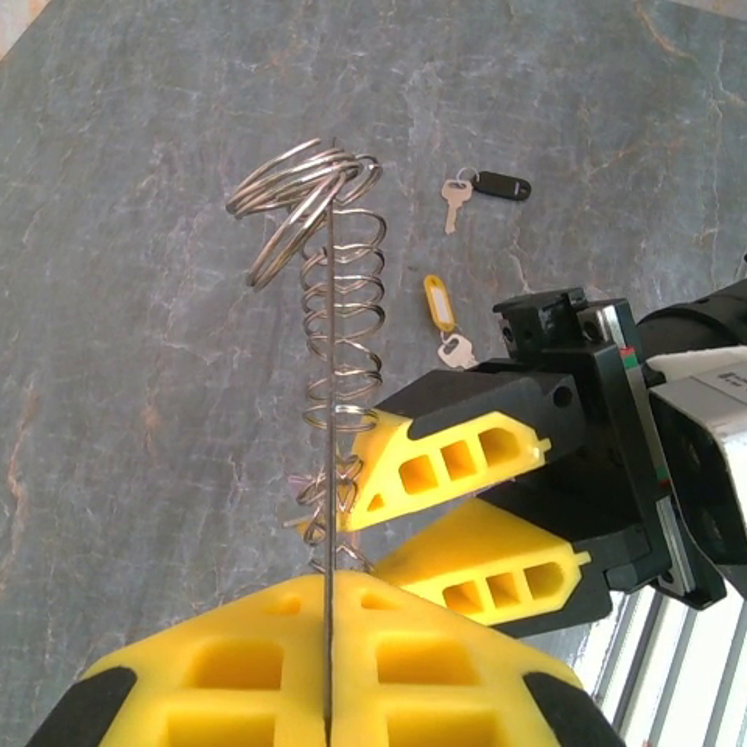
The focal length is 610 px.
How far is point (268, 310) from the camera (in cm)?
49.5
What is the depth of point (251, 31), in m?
0.598
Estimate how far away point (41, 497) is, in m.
0.458
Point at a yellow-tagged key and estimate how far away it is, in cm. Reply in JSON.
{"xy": [439, 302], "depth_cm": 47.4}
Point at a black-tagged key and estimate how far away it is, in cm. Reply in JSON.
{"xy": [498, 185], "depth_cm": 51.1}
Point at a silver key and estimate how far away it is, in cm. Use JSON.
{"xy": [456, 190], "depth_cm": 51.7}
